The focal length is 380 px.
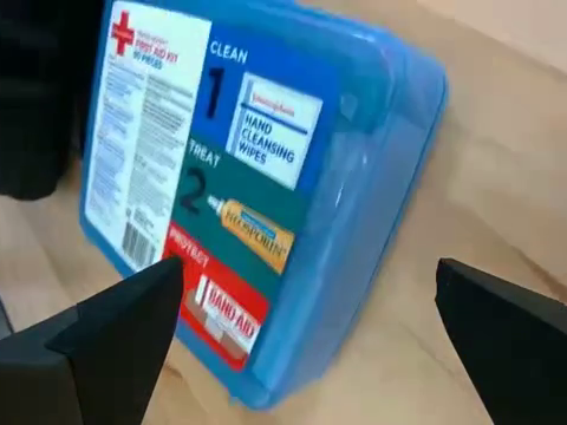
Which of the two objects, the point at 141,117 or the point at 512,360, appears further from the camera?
the point at 141,117

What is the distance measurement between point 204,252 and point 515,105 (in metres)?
0.114

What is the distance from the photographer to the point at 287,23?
0.113m

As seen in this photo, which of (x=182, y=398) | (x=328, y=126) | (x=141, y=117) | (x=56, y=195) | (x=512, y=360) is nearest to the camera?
(x=512, y=360)

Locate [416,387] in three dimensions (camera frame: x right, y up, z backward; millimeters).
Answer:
(51, -67, -146)

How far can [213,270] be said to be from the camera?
0.466ft

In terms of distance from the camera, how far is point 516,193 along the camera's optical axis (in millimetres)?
118

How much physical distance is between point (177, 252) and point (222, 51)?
7.8 centimetres

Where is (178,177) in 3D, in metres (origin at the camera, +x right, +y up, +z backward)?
(-0.041, 0.014, -0.151)

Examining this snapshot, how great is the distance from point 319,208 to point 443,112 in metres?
0.056

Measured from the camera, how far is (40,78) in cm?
23.1

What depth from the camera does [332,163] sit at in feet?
0.355

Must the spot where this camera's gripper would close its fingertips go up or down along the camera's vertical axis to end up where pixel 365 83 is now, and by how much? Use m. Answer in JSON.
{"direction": "up", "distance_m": 0.053}

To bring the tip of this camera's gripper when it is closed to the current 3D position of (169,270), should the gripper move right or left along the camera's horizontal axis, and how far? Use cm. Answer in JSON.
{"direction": "left", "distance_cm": 3.9}

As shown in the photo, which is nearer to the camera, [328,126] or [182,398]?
[328,126]

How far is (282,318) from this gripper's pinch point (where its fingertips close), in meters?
0.025

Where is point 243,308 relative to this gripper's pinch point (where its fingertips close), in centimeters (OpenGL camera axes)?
(-2.4, -1.5, -2.5)

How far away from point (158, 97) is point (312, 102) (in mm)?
76

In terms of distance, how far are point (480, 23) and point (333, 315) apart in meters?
0.108

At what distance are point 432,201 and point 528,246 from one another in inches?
1.27

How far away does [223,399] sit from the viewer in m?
0.222

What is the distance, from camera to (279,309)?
0.125m

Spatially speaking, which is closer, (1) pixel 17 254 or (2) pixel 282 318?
(2) pixel 282 318

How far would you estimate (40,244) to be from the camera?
1.297 ft

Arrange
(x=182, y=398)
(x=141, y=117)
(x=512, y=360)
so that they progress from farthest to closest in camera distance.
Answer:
(x=182, y=398) → (x=141, y=117) → (x=512, y=360)

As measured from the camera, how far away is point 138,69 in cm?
16.3

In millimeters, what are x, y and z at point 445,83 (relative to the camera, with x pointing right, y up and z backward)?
(53, 42, -125)
